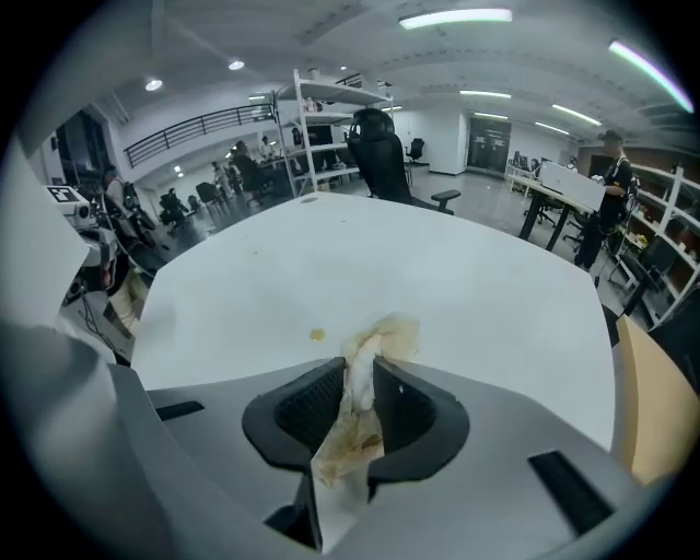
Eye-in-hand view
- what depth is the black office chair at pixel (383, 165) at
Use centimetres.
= 77
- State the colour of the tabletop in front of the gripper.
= White
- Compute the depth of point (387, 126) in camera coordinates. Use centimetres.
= 63
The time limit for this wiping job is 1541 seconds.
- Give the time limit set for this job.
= 1541 seconds
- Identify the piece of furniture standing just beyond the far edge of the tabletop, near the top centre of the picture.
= It is a black office chair.
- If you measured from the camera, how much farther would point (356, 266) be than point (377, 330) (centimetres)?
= 9
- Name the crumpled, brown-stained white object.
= A used tissue or wipe
